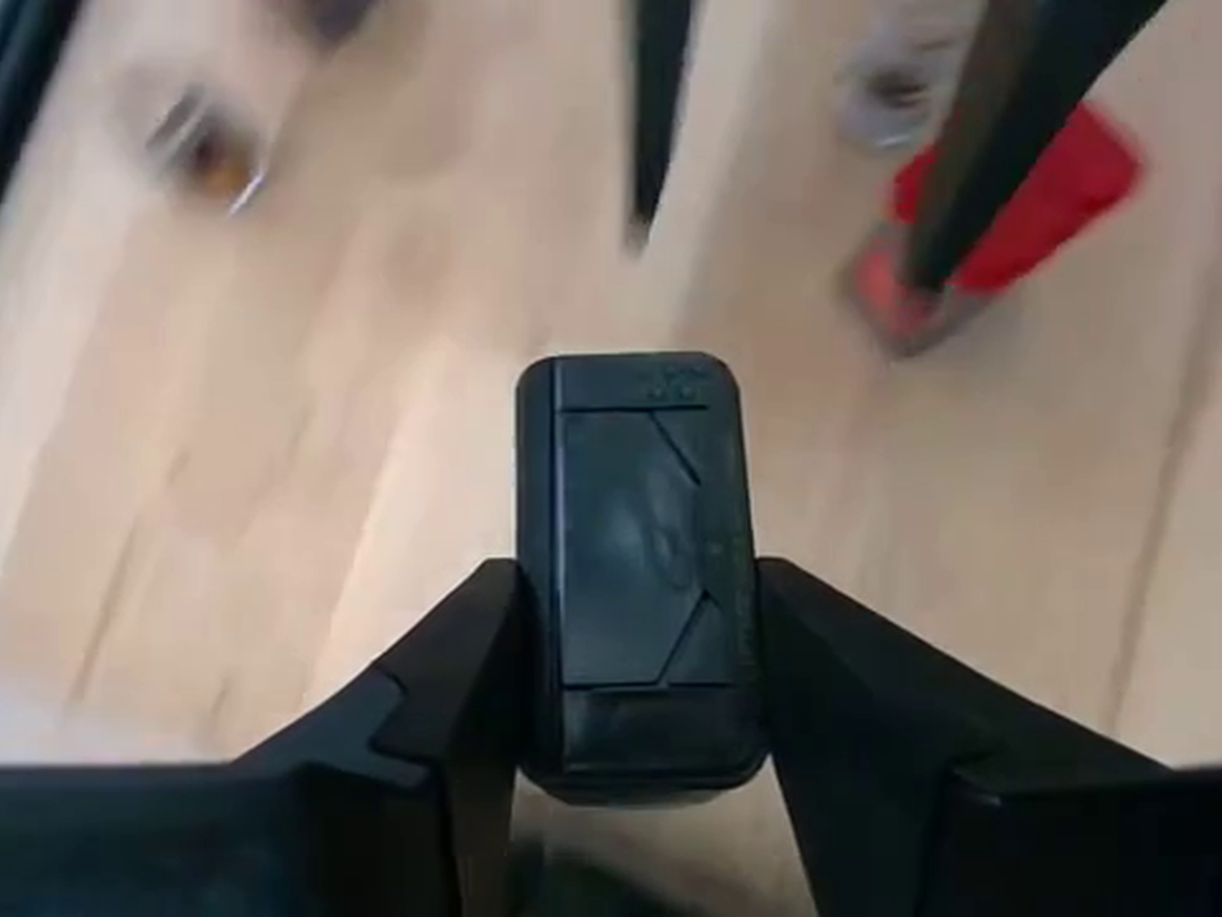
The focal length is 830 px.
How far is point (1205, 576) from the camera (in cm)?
29.5
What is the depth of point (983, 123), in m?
0.141
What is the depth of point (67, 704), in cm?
32.7
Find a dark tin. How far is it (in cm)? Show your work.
Location: (637, 561)
Endpoints: (630, 356), (647, 801)
Size in pixels = √((647 - 630)² + (801 - 356)²) = 445 px
Real size ≈ 5.5 cm
Depth = focal length · real size / size in pixels = 830 · 5.5 / 445 = 10.3 cm
